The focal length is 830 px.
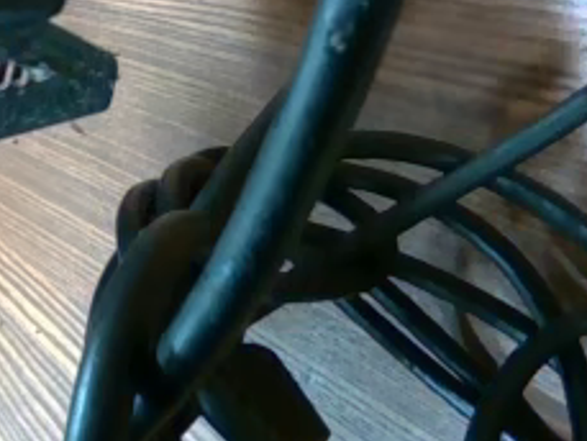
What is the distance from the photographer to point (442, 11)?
8.31 inches

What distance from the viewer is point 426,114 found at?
8.42 inches

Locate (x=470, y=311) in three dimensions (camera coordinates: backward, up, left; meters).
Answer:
(-0.192, -0.019, -0.036)

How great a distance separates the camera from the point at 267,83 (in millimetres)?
250

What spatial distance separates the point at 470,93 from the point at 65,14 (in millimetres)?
188

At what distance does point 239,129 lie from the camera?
0.259 m

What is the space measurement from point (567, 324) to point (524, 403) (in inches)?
0.84

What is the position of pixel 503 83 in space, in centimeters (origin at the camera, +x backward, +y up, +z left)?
(-20.1, 3.0, -4.4)

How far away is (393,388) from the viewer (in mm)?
221

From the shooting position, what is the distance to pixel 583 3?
0.189 metres

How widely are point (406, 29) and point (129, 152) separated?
0.120 metres

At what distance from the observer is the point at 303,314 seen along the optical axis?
242 millimetres

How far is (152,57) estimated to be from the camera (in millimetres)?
289

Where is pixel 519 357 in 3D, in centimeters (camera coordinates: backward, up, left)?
(-17.9, -2.7, -4.2)

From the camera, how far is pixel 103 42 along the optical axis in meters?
0.309
